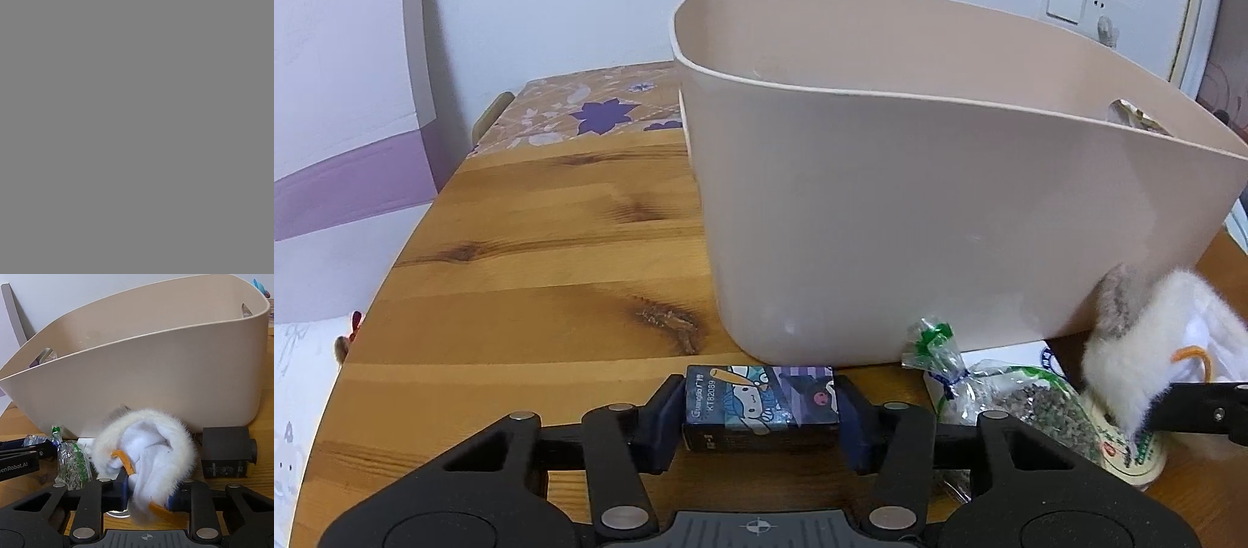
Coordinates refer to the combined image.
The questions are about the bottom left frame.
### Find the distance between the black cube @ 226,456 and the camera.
143 mm

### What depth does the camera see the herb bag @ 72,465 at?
181 mm

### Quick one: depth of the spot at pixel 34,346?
287 mm

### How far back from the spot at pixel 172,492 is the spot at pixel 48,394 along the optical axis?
86 mm

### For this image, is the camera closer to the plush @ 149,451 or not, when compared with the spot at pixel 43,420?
yes

